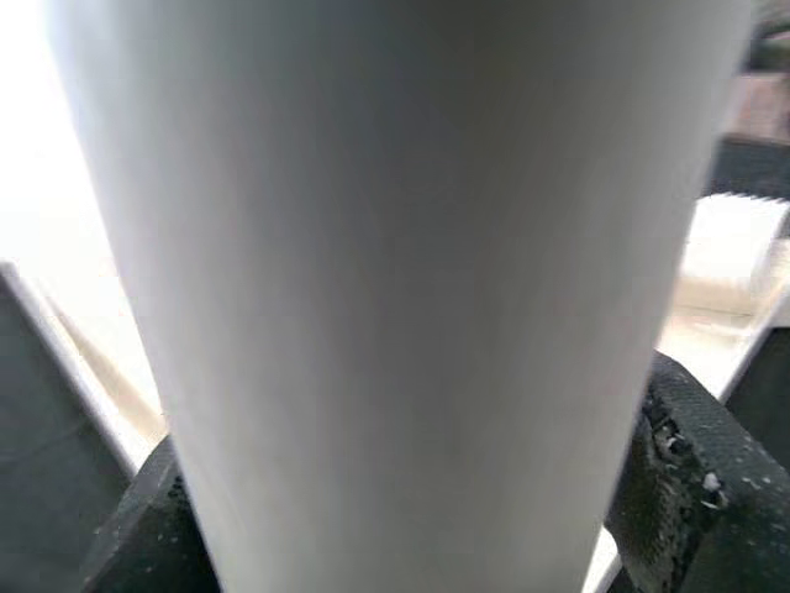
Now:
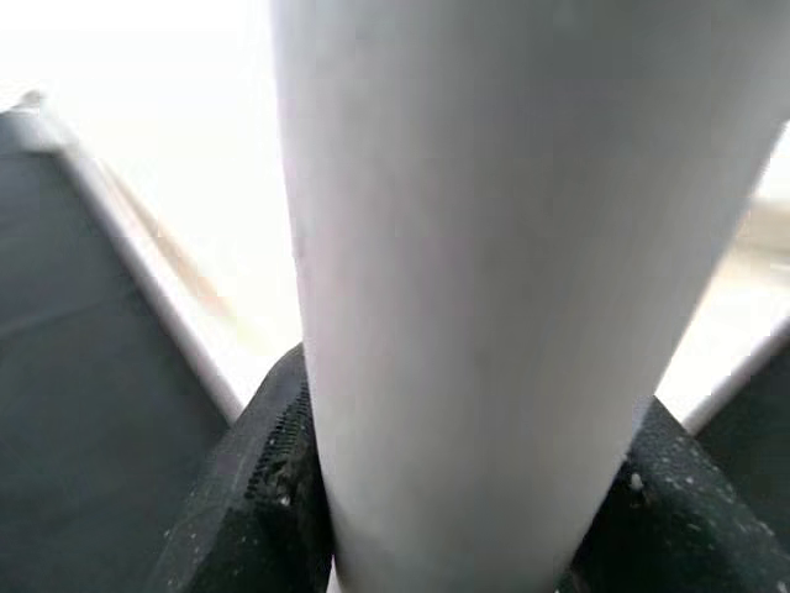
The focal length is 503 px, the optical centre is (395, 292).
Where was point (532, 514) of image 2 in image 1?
out of view
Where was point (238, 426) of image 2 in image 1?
on the gripper
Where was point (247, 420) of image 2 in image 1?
on the gripper
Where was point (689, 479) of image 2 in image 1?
on the gripper
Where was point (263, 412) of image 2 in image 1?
on the gripper
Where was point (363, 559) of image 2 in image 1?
out of view
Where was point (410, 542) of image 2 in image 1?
out of view
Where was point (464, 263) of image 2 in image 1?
out of view
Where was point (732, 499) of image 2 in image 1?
on the gripper
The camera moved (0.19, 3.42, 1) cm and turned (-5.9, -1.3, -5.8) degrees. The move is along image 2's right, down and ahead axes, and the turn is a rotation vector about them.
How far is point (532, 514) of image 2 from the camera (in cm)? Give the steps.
Same point in image 1: out of view, so can't triangulate
Depth by eye: about 5.5 cm
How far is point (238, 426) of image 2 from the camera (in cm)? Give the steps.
Same point in image 1: it moves with the camera, so can't triangulate
Depth by eye: about 6.7 cm
